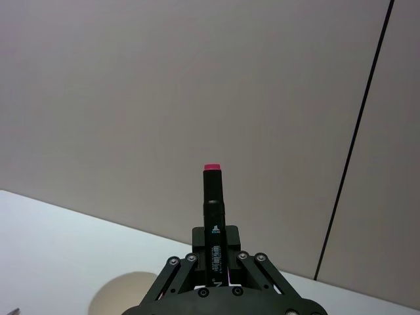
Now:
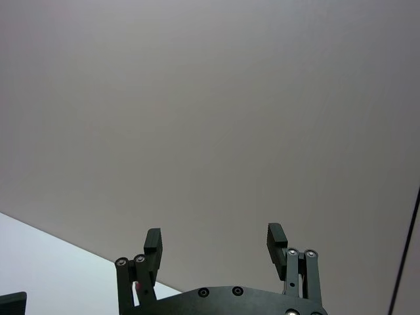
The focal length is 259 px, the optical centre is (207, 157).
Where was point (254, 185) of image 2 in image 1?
[204, 139]
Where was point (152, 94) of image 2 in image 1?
[89, 54]
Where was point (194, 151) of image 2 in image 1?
[143, 111]
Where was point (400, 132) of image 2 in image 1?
[333, 79]
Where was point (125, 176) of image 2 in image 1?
[84, 141]
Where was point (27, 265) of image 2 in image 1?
[14, 232]
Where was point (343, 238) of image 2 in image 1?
[285, 180]
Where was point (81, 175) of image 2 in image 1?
[42, 143]
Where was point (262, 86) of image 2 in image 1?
[198, 37]
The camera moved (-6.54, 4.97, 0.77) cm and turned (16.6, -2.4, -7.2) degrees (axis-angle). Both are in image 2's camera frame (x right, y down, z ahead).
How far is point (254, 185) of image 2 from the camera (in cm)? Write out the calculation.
Same point in image 1: (204, 139)
Lens distortion: small
Without the rotation = (204, 139) rotated by (-16.6, 2.4, 7.2) degrees = (212, 215)
Disparity in x = 212 - 254 = -42 px
Pixels from centre = 212 - 207 = 5 px
Depth = (focal length · move right - pixels from centre · move ahead) / disparity = (259 · (-6.54) - 5 · 0.77) / (-42) = (-1693.86 - 3.85) / (-42) = -1697.71 / (-42) = 40.4 cm
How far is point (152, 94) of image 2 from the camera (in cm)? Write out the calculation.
Same point in image 1: (89, 54)
Lens distortion: small
Without the rotation = (89, 54) rotated by (-16.6, 2.4, 7.2) degrees = (118, 123)
Disparity in x = 118 - 152 = -34 px
Pixels from centre = 118 - 207 = -89 px
Depth = (focal length · move right - pixels from centre · move ahead) / disparity = (259 · (-6.54) - (-89) · 0.77) / (-34) = (-1693.86 - (-68.53)) / (-34) = -1625.33 / (-34) = 47.8 cm
